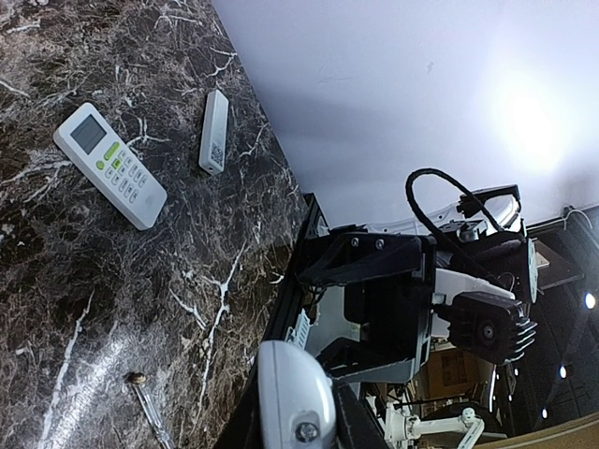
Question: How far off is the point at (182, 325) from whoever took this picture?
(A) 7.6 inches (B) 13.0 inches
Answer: B

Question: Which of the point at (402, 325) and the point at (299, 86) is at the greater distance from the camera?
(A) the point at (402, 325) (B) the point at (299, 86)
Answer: B

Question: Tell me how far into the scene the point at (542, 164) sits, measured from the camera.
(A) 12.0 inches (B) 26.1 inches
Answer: B

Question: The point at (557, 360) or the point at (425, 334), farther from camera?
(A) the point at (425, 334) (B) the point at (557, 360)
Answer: B

